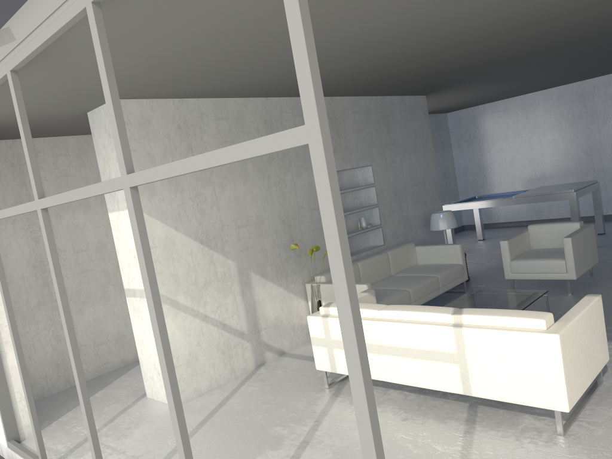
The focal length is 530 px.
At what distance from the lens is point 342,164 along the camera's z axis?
6.01 m

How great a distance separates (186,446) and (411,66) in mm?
3960

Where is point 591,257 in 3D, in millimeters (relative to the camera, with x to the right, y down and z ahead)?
(3113, 303, 5782)

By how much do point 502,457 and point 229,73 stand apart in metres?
3.07

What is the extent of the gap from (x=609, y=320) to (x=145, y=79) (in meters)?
4.23

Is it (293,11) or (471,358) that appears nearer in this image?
(293,11)

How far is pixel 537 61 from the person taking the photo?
6.06 meters

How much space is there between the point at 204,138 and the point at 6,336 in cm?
224

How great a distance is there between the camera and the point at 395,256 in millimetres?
6231

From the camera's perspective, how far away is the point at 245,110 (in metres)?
5.04

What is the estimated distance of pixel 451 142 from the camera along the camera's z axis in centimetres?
1113

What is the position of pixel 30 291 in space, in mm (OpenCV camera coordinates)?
(-2655, 597, 5114)

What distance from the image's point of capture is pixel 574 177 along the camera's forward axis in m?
9.61

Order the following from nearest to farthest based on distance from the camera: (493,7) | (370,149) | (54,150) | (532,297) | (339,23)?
(339,23) → (493,7) → (532,297) → (54,150) → (370,149)

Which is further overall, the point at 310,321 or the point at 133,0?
the point at 310,321

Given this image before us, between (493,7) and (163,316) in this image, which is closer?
(163,316)

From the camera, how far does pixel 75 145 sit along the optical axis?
18.1 feet

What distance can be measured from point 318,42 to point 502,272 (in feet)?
15.3

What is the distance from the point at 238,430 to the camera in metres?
3.70

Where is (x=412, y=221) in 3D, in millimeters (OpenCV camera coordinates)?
(1391, -106, 6951)

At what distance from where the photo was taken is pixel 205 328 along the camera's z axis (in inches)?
180

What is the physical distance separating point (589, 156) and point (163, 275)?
817 cm

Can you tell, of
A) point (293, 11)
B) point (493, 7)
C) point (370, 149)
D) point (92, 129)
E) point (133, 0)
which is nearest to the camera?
point (293, 11)
